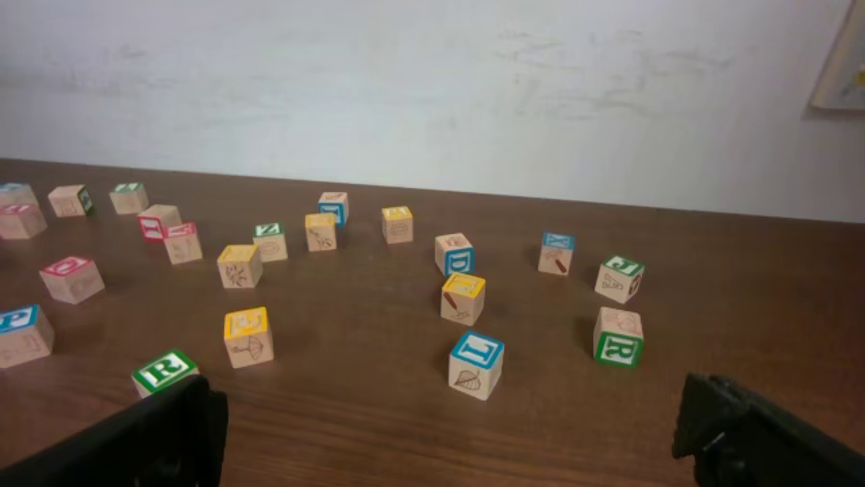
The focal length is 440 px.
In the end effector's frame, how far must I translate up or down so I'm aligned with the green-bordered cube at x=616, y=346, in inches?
down: 5.6 in
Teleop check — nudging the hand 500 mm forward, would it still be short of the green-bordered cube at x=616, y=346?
nope
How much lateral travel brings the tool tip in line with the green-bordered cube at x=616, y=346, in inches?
right: 5.6 in
